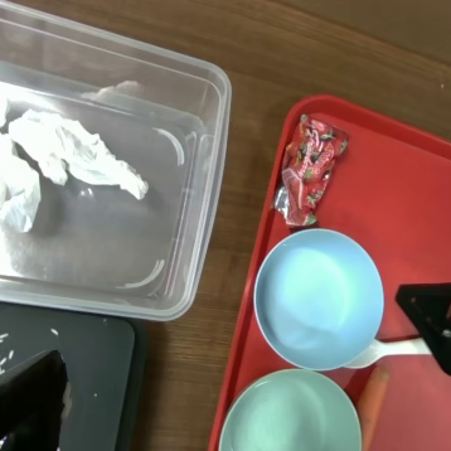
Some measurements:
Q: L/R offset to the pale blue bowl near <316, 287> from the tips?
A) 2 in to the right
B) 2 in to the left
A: A
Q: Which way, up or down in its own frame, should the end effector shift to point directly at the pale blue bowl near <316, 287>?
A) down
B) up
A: A
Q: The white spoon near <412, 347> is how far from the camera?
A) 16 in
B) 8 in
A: A
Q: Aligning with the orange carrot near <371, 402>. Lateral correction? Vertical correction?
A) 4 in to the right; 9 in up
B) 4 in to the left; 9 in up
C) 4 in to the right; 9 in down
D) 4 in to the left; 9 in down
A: C
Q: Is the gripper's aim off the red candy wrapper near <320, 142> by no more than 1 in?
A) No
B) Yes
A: A
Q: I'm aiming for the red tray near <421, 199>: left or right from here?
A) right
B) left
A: A
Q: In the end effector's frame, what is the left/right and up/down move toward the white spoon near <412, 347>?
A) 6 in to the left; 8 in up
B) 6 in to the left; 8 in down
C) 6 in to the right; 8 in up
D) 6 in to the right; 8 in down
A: D
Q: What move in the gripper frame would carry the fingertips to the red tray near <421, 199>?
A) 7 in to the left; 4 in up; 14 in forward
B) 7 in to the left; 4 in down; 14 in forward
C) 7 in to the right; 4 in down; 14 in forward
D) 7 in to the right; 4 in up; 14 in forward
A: C
